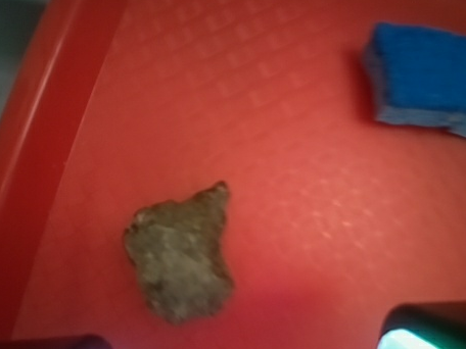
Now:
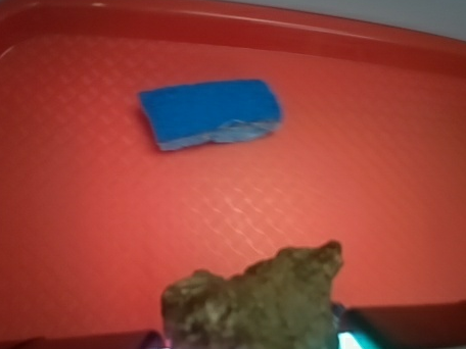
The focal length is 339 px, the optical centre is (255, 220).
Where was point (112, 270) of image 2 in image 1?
[254, 276]
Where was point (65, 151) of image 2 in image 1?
[237, 81]
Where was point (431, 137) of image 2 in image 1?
out of view
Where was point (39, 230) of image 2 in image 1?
[168, 183]
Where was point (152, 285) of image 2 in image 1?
[303, 315]
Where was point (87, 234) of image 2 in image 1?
[234, 210]
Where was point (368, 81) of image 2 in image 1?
out of view
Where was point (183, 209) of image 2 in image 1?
[378, 216]
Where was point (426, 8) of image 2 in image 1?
out of view
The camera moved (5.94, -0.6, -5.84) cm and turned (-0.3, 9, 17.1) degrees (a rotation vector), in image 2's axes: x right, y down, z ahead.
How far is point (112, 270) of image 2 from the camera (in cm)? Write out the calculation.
Match in image 1: (254, 276)
Lens distortion: small
Without the rotation = (254, 276) rotated by (0.3, -9, -17.1) degrees = (218, 280)
Parallax in x = 218 - 112 = 106 px
Pixels from centre = 218 - 255 = -37 px
Depth = (focal length * move right - pixels from centre * move ahead) / parallax = (339 * 5.94 - (-37) * (-5.84)) / 106 = (2013.66 - 216.08) / 106 = 1797.58 / 106 = 17.0 cm
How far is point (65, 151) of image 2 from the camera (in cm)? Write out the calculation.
Match in image 1: (237, 81)
Lens distortion: too large to triangulate
Depth by eye ≈ 16.7 cm
